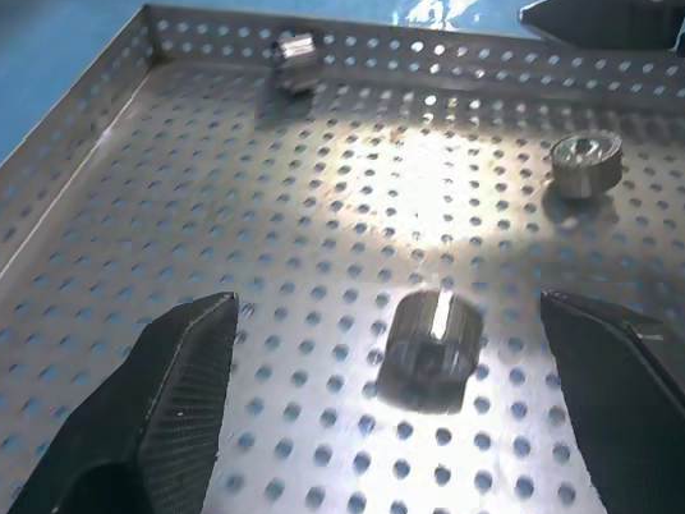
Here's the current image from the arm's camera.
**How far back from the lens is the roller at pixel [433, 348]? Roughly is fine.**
185 millimetres

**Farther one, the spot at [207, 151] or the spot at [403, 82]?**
the spot at [403, 82]

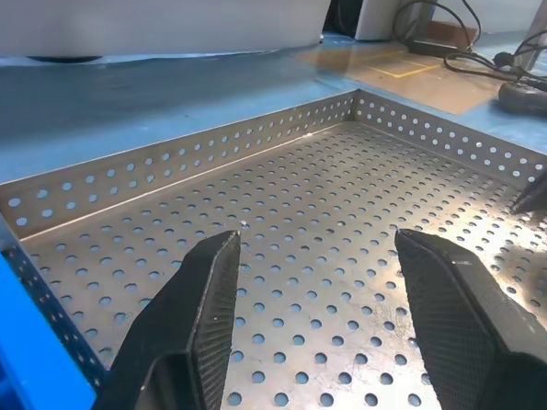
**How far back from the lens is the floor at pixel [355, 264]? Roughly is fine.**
235 millimetres

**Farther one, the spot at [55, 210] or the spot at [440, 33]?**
the spot at [440, 33]

